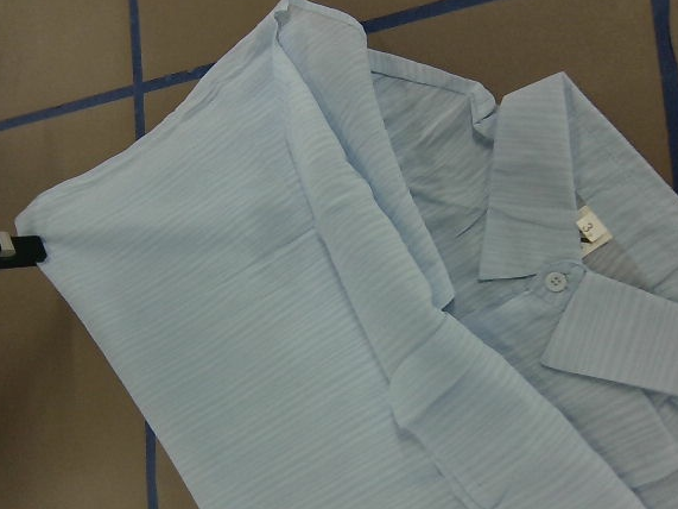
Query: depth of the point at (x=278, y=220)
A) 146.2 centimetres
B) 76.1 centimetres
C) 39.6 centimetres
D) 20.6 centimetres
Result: C
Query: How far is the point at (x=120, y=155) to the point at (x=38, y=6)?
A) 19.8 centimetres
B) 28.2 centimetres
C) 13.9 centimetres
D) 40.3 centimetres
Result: A
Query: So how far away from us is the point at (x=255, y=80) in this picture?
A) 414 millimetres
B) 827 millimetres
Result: A
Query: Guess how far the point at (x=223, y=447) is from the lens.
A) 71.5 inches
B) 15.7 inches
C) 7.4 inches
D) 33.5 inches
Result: B
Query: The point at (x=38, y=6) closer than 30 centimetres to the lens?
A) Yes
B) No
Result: B
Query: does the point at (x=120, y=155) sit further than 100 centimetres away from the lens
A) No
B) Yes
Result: A
